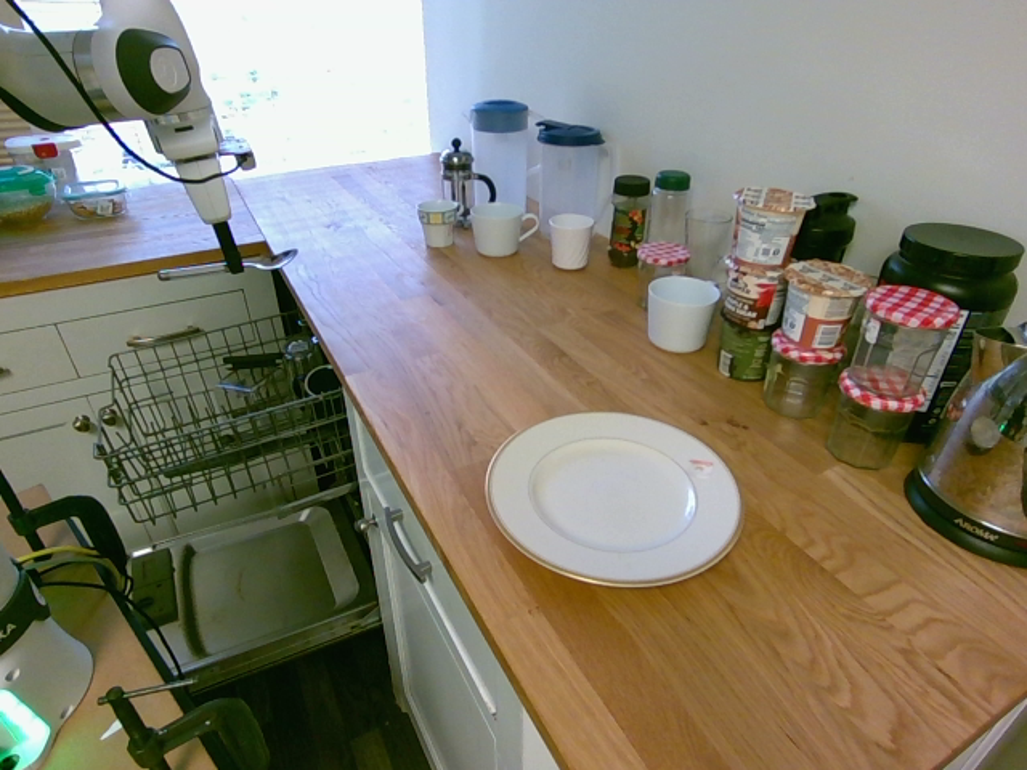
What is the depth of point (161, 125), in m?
0.761
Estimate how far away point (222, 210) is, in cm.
77.9
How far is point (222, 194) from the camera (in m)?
0.772
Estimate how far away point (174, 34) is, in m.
0.726
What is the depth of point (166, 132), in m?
0.753
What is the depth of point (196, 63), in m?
0.763
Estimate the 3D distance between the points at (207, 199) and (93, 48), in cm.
18.3
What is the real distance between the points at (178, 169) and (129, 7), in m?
0.172
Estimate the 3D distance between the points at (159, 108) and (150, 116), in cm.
1.7
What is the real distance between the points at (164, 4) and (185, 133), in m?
0.142
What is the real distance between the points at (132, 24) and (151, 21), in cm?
3.4
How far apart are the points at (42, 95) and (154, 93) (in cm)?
11.4
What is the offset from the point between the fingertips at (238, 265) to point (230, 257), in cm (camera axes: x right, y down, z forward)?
-0.2, -0.7, -2.2
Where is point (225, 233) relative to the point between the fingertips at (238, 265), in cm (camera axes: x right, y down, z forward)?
0.3, -3.6, -4.6
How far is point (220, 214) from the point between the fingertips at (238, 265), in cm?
14.4
